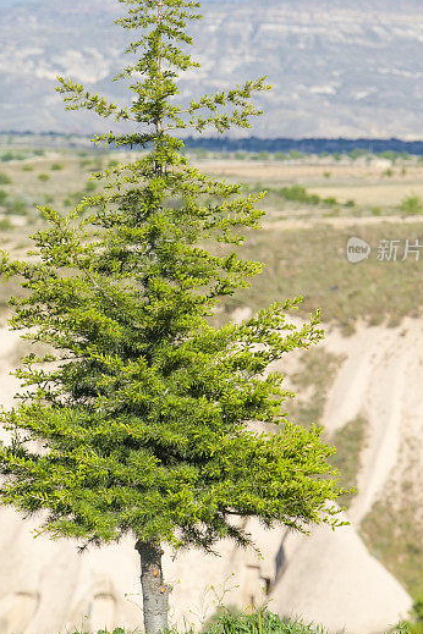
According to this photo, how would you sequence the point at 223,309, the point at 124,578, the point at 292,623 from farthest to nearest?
the point at 223,309, the point at 124,578, the point at 292,623

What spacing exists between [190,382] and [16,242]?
5096 cm

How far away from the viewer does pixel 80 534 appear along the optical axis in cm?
1971

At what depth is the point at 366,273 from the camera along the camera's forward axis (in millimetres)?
58012

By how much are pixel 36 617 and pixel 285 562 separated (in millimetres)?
10402

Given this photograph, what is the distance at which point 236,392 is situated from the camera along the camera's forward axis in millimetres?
20433

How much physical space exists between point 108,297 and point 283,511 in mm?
5351

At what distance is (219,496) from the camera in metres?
19.9

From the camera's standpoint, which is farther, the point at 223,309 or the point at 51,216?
the point at 223,309

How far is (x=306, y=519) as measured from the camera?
20827mm

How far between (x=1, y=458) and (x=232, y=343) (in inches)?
204

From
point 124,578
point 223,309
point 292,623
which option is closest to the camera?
point 292,623

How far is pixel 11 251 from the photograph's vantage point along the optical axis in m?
65.2

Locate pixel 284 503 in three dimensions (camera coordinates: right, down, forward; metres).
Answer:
(1.35, 3.46, 19.75)

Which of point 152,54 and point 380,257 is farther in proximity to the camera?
point 380,257

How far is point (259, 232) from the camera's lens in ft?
220

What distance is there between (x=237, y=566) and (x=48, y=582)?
26.1 feet

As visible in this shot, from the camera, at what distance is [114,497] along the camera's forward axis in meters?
20.0

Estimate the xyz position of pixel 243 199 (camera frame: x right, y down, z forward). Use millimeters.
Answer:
(661, -2395, 21342)

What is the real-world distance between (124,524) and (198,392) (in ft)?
9.56

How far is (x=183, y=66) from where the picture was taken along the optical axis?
68.7 feet

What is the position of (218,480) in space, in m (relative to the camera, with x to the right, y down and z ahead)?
(0.13, 3.18, 20.70)

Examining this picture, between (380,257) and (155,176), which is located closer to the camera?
(155,176)
